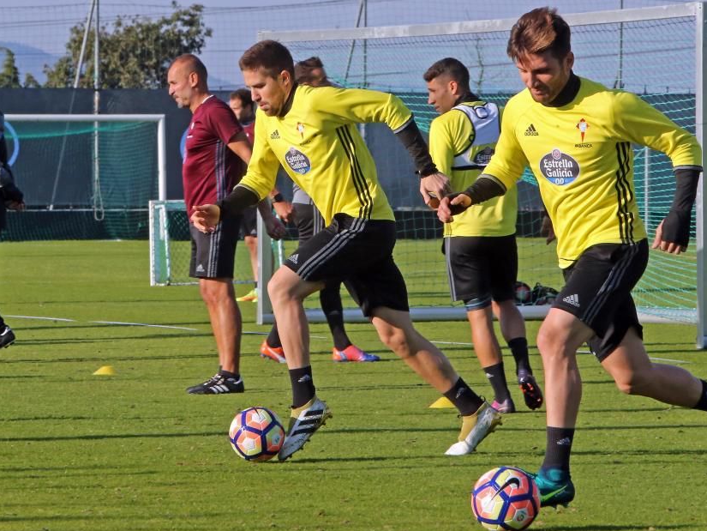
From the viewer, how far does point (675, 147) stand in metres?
10.3

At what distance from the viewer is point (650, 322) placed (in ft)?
88.0

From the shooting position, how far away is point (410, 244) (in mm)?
42717

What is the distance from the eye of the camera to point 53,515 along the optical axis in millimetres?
9753

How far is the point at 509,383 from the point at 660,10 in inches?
212

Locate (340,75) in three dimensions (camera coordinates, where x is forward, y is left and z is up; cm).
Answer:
(2855, 14, 205)

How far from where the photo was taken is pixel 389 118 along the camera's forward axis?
12577 millimetres

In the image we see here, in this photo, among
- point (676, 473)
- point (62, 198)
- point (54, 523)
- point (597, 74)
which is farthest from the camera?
point (62, 198)

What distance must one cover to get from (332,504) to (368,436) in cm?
314

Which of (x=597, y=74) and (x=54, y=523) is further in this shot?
(x=597, y=74)

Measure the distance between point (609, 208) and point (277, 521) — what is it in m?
1.85

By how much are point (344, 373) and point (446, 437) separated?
533 cm

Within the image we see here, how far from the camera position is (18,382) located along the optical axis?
1758 centimetres

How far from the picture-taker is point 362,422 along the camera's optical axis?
14157 mm

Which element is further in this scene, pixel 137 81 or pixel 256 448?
pixel 137 81

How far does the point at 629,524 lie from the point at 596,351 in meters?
1.13

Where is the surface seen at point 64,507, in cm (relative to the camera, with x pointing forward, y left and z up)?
(1005, 110, -92)

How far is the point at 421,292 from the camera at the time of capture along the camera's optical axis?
1374 inches

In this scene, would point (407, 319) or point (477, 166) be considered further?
point (477, 166)

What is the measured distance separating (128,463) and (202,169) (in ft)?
16.9

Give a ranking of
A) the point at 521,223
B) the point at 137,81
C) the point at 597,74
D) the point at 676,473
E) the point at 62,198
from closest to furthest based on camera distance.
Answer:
the point at 676,473, the point at 597,74, the point at 521,223, the point at 62,198, the point at 137,81

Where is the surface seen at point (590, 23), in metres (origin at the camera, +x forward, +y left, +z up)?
(22.95, -2.06, 2.10)

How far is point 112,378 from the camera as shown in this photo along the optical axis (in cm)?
1783
